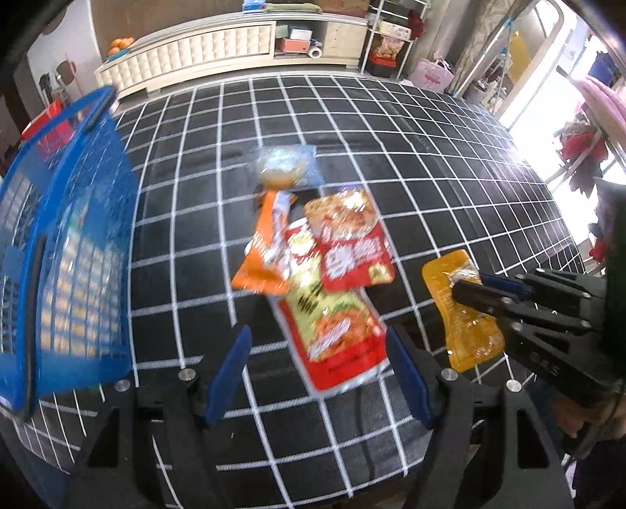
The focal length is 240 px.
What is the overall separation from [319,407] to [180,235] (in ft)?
0.627

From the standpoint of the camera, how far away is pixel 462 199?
266mm

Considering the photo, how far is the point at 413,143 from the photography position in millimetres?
296

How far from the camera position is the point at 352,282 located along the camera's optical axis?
177mm

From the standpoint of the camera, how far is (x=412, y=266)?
0.216m

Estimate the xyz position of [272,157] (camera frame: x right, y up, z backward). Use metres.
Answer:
(-0.044, 0.105, -0.219)

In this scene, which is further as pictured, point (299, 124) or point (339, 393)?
point (299, 124)

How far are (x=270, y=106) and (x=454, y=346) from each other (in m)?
0.364

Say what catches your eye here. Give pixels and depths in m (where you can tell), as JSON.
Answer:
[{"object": "clear-wrapped bun", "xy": [284, 165]}, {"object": "orange packet", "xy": [266, 251], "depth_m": 0.160}, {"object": "blue mesh basket", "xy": [67, 251]}, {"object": "red pouch", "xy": [352, 243], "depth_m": 0.187}]

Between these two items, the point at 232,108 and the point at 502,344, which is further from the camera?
the point at 232,108

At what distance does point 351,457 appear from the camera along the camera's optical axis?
0.143 meters

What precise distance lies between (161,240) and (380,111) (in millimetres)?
356

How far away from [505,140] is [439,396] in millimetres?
636

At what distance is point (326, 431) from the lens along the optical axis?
0.151 metres

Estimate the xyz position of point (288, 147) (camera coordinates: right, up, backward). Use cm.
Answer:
(-3.0, 12.2, -23.1)

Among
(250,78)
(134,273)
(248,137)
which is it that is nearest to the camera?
(134,273)

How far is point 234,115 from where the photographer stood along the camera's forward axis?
27.4 centimetres

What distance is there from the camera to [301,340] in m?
0.172
